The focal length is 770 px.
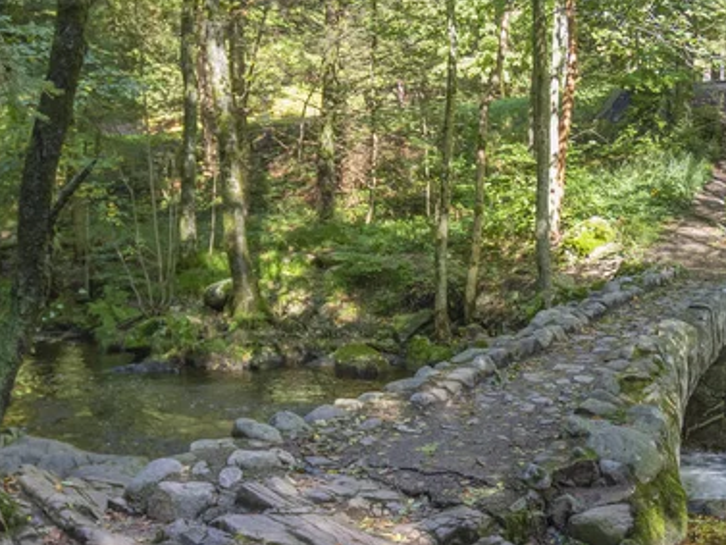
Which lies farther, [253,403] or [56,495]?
[253,403]

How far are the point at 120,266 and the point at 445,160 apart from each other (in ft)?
29.2

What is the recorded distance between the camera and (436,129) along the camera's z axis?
69.1 ft

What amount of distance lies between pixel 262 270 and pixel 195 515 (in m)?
12.2

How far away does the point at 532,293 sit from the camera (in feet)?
45.8

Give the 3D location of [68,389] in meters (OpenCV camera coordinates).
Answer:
(-4.67, 1.86, 12.12)

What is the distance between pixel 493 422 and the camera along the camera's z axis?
6.58m

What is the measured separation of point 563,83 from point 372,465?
11.2m

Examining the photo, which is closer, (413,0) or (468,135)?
(413,0)

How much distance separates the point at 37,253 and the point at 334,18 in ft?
45.9

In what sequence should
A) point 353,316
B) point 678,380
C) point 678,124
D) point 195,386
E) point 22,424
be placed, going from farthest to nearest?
point 678,124, point 353,316, point 195,386, point 22,424, point 678,380

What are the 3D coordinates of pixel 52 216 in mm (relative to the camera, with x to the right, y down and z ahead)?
(-2226, -398, 5546)

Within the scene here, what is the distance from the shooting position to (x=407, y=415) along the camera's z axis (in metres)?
6.90

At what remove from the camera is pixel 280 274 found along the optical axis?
16.9 metres

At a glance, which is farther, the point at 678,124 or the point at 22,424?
the point at 678,124

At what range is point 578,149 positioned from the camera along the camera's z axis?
58.5 ft

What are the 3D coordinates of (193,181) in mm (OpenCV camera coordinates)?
(-3789, -2014, 17324)

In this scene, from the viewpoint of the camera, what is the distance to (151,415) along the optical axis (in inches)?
414

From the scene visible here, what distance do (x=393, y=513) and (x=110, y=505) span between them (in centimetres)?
191

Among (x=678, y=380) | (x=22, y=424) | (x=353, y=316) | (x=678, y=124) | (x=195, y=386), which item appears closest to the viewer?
(x=678, y=380)

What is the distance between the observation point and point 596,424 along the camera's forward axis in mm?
5986

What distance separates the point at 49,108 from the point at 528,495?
426 cm

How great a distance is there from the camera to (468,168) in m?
19.9
